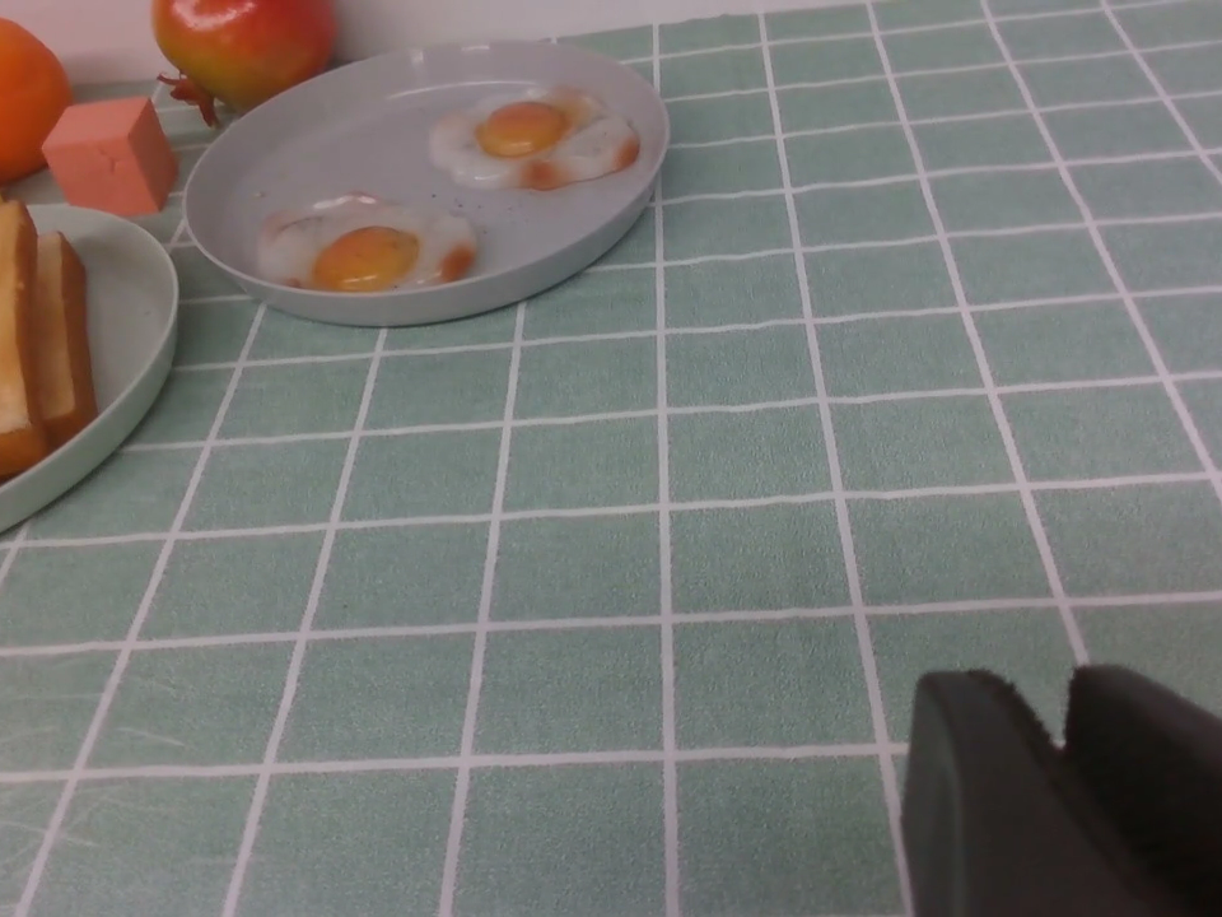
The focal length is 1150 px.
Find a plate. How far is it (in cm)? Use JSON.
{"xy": [331, 142], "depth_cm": 50.0}
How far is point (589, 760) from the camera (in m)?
0.268
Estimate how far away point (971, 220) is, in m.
0.400
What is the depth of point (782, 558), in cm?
30.3
